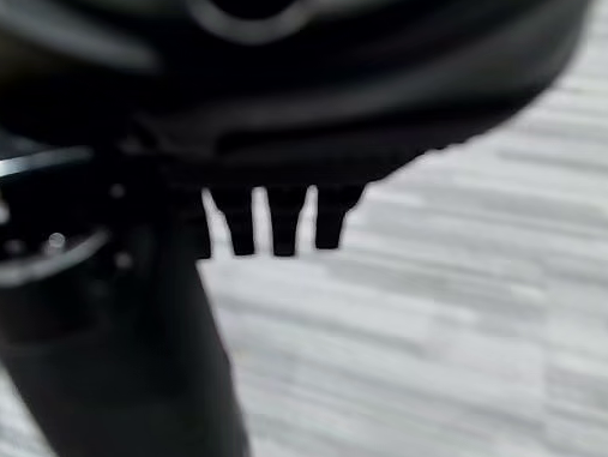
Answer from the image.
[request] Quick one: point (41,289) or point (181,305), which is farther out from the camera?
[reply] Farther: point (181,305)
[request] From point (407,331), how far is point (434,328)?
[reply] My estimate is 2.0 in.
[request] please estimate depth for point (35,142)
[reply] It's about 2.3 in away.
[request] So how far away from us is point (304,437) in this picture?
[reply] Approximately 23.4 in.
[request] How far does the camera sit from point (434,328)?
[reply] Approximately 26.6 in.
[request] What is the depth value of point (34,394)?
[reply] Approximately 2.6 in.
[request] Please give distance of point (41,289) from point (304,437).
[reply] Roughly 25.2 in in a straight line.
